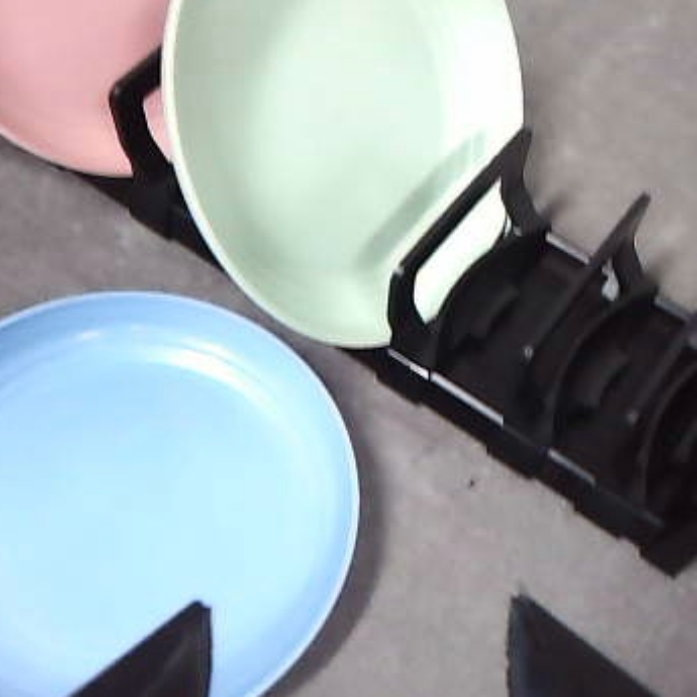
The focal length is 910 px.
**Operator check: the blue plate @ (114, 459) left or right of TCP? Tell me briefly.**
It's left for the blue plate @ (114, 459).

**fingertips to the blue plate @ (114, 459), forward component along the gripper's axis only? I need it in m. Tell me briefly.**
The blue plate @ (114, 459) is 0.259m ahead.

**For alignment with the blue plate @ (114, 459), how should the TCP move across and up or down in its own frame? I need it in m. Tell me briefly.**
It's 0.107m to the left and 0.091m down.

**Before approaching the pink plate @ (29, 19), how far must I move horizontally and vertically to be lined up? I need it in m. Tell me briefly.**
Jog 0.154m to the left and 0.088m up.

